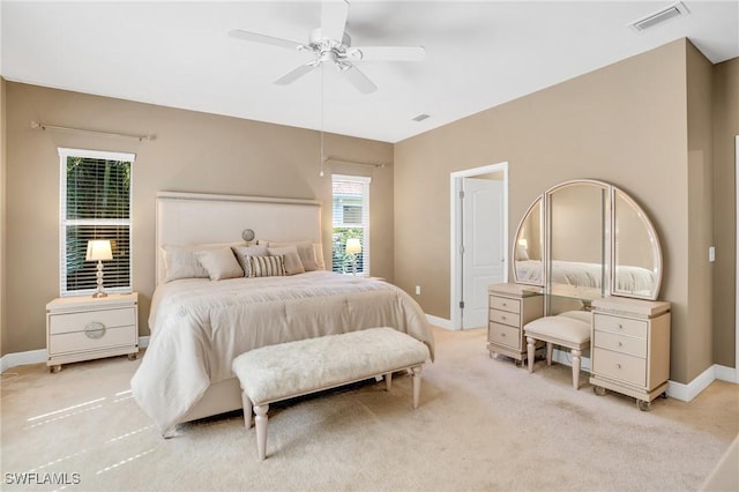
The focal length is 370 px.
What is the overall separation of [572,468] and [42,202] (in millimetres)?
4994

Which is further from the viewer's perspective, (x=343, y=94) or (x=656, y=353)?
(x=343, y=94)

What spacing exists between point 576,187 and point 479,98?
56.1 inches

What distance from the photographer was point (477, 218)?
4.97 m

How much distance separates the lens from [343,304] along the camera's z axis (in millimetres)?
2967

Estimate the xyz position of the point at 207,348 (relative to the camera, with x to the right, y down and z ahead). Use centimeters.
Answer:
(-105, 66, 239)

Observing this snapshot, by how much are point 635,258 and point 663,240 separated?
0.23 meters

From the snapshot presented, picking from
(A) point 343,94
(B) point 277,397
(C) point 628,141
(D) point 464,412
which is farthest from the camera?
(A) point 343,94

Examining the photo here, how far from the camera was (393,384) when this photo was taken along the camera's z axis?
3.15 meters

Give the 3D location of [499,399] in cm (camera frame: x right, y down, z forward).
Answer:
(102, 120, 288)

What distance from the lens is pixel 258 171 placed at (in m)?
4.83

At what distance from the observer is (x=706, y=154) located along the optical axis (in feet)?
10.0

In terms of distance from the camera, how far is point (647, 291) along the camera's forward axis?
9.81 feet

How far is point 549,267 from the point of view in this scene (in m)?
3.72

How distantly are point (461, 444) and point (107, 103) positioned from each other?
184 inches

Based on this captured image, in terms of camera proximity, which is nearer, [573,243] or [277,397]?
[277,397]

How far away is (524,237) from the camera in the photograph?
3.95m

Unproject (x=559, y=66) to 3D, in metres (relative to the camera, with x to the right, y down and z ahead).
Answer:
(1.69, -1.59, 3.27)

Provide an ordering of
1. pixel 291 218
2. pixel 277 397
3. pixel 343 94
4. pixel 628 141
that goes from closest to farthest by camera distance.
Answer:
1. pixel 277 397
2. pixel 628 141
3. pixel 343 94
4. pixel 291 218

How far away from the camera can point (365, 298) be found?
3076 millimetres

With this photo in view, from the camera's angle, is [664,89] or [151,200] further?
[151,200]

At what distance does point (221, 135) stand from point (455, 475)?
435 cm

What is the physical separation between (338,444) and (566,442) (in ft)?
4.61
